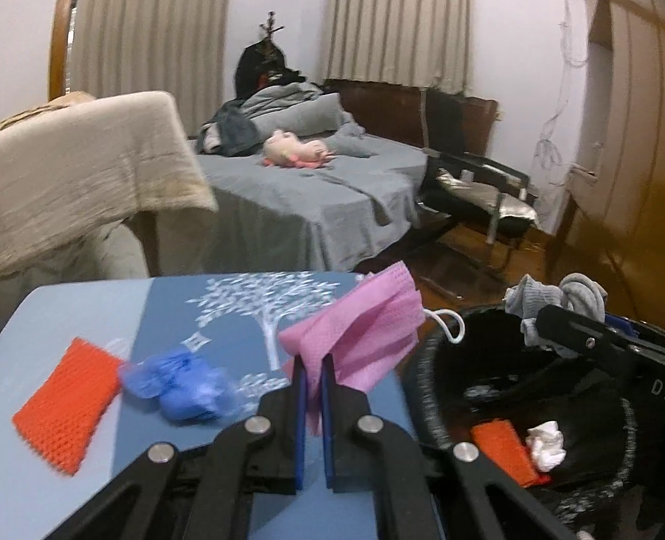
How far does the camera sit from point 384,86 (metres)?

The camera is 2.527 m from point 384,86.

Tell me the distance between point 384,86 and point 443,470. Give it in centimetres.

They're about 307.9 cm apart.

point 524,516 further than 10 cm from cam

No.

